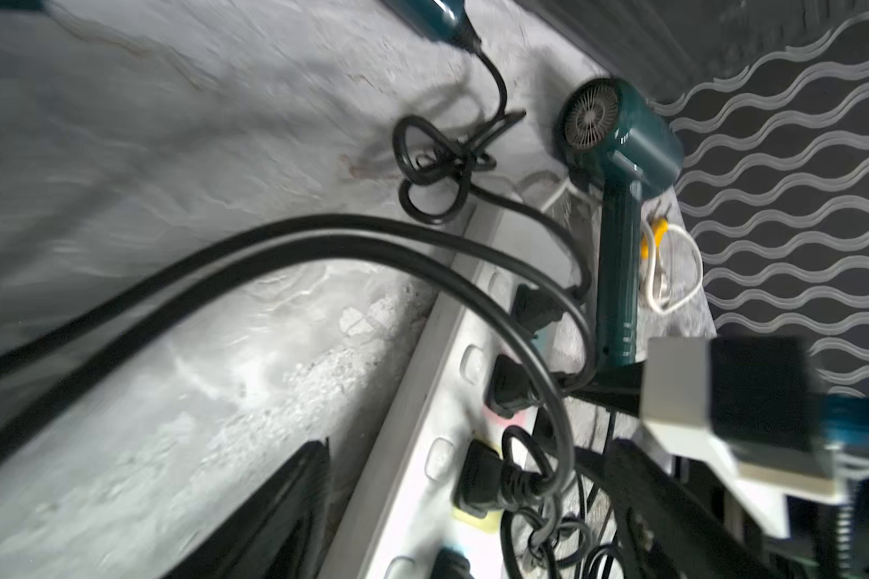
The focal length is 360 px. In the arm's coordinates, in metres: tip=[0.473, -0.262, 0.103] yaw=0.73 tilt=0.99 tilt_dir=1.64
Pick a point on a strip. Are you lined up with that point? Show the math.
Strip: at (411, 456)
Spot straight below the gripper: (334, 421)
Error right in the image: about 0.023 m
Error up in the image: about -0.012 m
Image right, in the arm's axes = (cos(yaw), sin(yaw)) = (cos(0.73), sin(0.73)) = (0.745, 0.667)
Image up, in the arm's axes = (-sin(yaw), cos(yaw)) = (-0.667, 0.745)
Move = error right * image right + error up * image up = 0.023 * (0.745, 0.667) + (-0.012) * (-0.667, 0.745) = (0.025, 0.006) m
Target = tip + move = (0.473, -0.262) + (0.025, 0.006) = (0.498, -0.256) m
Distance to move = sqrt(0.025^2 + 0.006^2) = 0.026 m
Lined up (within 0.02 m)? 0.026 >= 0.02, so no
